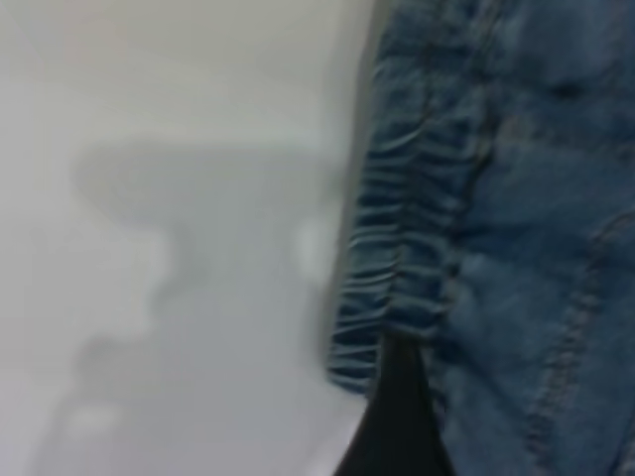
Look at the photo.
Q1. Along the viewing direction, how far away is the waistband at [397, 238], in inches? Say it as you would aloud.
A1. nine inches

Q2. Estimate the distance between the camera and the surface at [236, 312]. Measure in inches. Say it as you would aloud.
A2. nine inches

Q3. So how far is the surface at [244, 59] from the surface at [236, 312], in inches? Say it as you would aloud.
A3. four inches

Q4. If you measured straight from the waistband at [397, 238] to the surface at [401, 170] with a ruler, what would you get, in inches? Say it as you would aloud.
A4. one inch

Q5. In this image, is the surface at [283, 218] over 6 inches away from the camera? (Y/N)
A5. Y

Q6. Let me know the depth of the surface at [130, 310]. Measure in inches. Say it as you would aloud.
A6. eight inches

